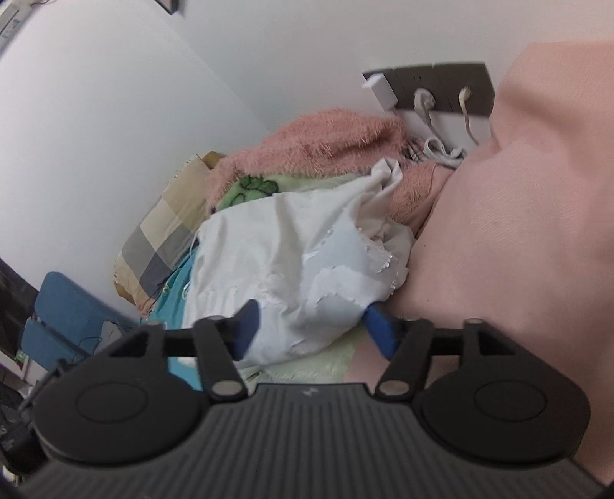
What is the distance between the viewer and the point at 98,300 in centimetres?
125.1

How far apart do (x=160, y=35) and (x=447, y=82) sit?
1.301 m

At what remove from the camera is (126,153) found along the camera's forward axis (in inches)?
42.61

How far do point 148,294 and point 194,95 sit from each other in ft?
3.004

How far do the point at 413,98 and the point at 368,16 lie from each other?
153 millimetres

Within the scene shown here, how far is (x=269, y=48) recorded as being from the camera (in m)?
0.612

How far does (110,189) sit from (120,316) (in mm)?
729

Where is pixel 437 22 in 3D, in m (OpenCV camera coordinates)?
(0.152, -0.264, 0.246)

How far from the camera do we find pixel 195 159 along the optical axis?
3.759ft

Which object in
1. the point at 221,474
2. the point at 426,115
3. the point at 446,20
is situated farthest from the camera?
the point at 426,115

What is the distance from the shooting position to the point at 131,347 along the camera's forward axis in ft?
0.233

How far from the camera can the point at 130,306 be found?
4.397 ft

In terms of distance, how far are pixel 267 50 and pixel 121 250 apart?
1.074 m

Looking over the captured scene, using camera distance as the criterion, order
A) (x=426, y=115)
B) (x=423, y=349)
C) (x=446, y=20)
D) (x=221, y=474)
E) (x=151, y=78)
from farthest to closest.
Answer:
(x=151, y=78) > (x=426, y=115) > (x=446, y=20) > (x=423, y=349) > (x=221, y=474)

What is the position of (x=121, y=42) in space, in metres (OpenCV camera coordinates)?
(-0.879, -0.911, 0.856)

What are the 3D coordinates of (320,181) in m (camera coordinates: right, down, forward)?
(0.011, -0.078, 0.379)

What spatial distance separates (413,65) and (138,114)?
1220 millimetres

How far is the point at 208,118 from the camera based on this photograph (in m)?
1.199

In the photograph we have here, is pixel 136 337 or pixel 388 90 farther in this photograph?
pixel 388 90

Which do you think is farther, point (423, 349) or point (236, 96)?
point (236, 96)

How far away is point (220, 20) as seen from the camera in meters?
0.619

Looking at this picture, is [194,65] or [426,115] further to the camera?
[194,65]

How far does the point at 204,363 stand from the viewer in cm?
6.7
